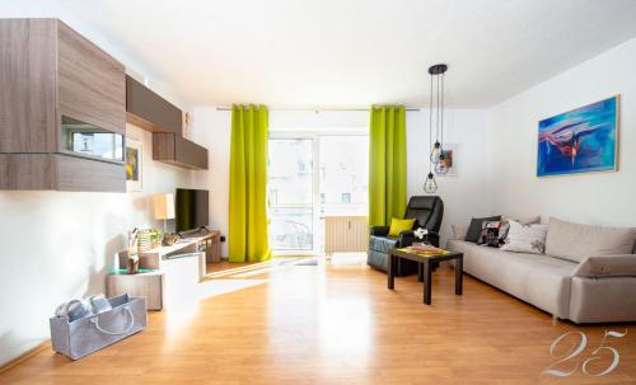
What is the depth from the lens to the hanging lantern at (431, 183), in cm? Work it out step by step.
Opposite edges: (430, 171), (430, 193)
Real span across the line of sight ≈ 35.5 cm
Span in the image = 193 - 171 = 22 px
Focal length ≈ 280 px
Depth = focal length · real span / span in the image = 280 · 35.5 / 22 = 451.8 cm
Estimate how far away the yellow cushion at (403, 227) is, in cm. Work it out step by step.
Opposite edges: (389, 227), (413, 227)
Real span across the line of sight ≈ 32.5 cm
Span in the image = 413 - 389 = 24 px
Depth = focal length · real span / span in the image = 280 · 32.5 / 24 = 379.2 cm
